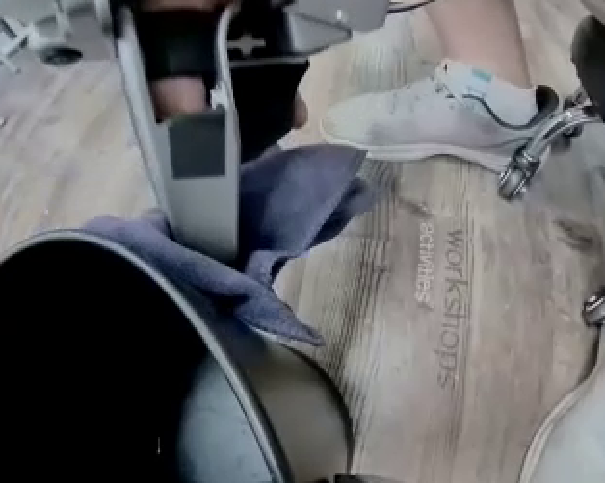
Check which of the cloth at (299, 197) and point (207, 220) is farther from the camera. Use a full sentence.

Comparing point (207, 220) and the cloth at (299, 197), the more distant object is the cloth at (299, 197).

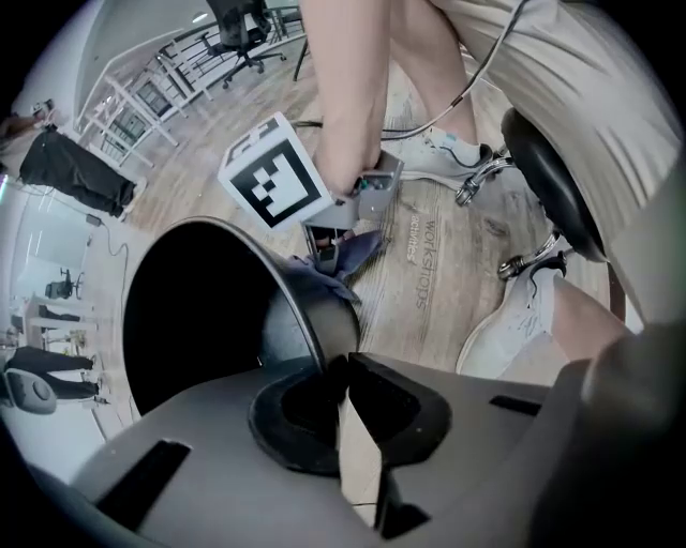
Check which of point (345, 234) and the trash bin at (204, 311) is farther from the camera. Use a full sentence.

Comparing the trash bin at (204, 311) and point (345, 234), the more distant object is point (345, 234).

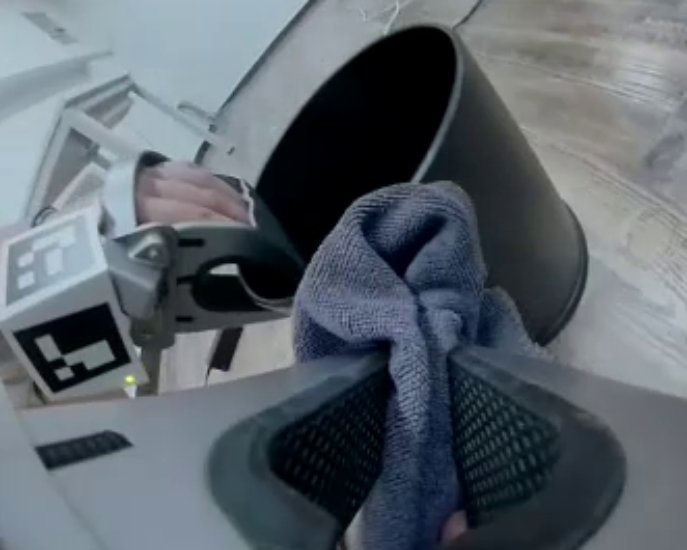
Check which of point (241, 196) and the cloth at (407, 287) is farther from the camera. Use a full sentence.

Comparing the cloth at (407, 287) and point (241, 196), the more distant object is point (241, 196).

